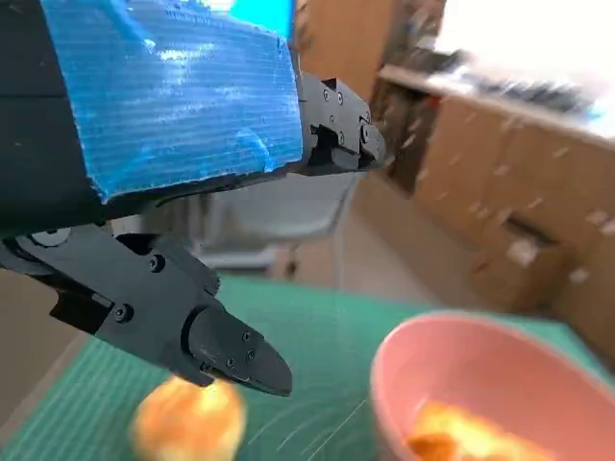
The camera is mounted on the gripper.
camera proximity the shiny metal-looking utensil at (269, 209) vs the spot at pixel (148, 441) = not in this picture
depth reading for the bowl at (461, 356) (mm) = 335
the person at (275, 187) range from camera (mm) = no person visible
